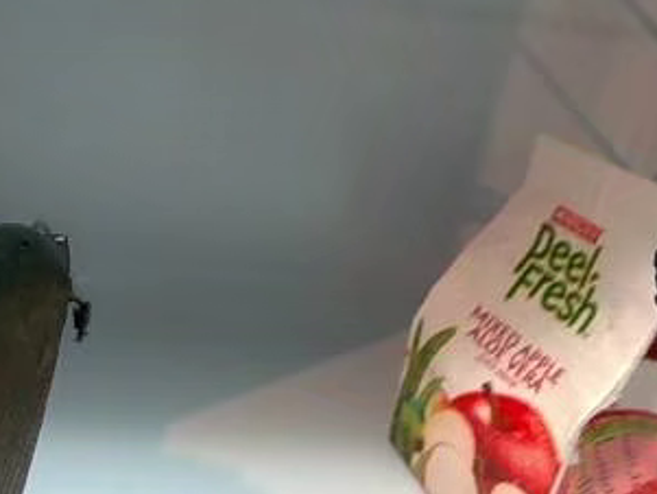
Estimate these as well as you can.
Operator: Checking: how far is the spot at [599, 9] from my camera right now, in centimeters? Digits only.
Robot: 32.9
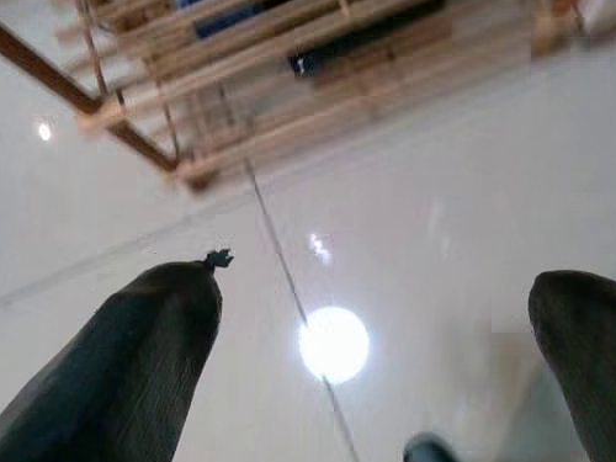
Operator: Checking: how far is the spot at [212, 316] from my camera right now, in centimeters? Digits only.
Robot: 9.6
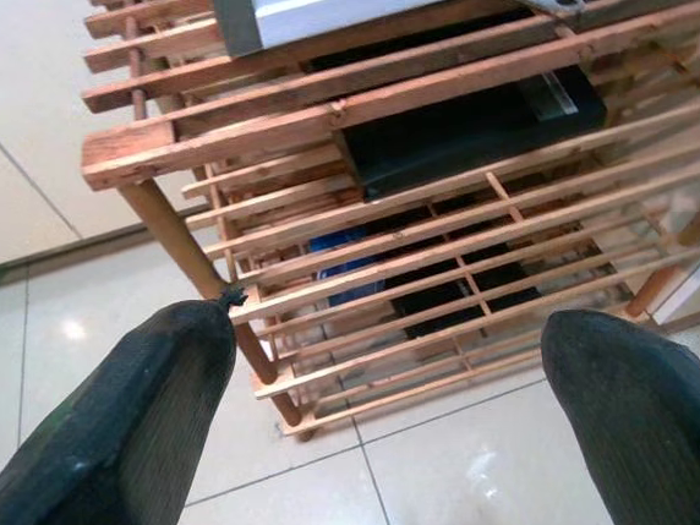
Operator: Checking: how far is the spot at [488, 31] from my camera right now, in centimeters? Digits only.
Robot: 32.0
